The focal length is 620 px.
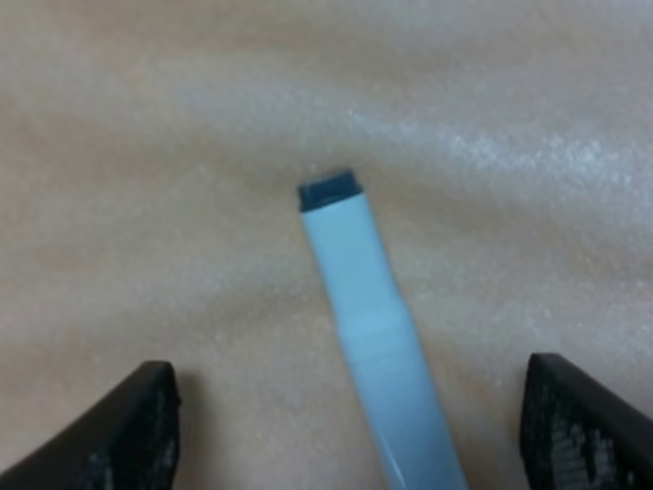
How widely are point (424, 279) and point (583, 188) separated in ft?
0.133

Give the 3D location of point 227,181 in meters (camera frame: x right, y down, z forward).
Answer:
(-0.022, -0.014, 0.131)

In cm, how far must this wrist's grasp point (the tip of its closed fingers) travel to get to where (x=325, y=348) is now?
2.0

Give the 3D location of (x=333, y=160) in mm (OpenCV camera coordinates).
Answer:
(1, -18, 133)

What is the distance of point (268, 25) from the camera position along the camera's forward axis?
0.129 metres

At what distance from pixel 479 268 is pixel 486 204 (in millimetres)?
14

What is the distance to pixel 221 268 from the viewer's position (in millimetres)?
134

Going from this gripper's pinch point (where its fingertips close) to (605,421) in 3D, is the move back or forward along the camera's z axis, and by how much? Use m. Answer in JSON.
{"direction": "back", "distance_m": 0.031}

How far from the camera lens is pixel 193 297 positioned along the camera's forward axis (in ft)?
0.440

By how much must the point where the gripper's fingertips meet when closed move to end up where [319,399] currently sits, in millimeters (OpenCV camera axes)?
(-4, 5, 20)

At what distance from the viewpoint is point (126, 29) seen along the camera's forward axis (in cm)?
12.6

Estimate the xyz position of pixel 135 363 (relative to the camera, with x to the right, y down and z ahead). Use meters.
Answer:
(-0.042, 0.026, 0.135)

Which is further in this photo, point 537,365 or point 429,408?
point 429,408

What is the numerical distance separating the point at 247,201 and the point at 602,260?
81 mm

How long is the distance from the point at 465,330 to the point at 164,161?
75 mm

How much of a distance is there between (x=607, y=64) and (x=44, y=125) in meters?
0.119

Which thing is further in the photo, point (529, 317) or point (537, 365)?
point (529, 317)

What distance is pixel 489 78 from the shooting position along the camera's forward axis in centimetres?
13.4

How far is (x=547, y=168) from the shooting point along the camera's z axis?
0.138 meters

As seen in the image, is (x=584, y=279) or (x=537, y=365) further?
(x=584, y=279)

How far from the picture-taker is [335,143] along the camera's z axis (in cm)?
13.3

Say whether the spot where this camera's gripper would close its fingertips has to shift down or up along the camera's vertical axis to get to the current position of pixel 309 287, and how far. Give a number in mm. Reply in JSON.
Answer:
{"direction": "up", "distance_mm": 21}

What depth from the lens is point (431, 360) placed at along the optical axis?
14.1cm

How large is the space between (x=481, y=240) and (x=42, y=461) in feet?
0.316

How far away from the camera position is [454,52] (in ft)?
0.436
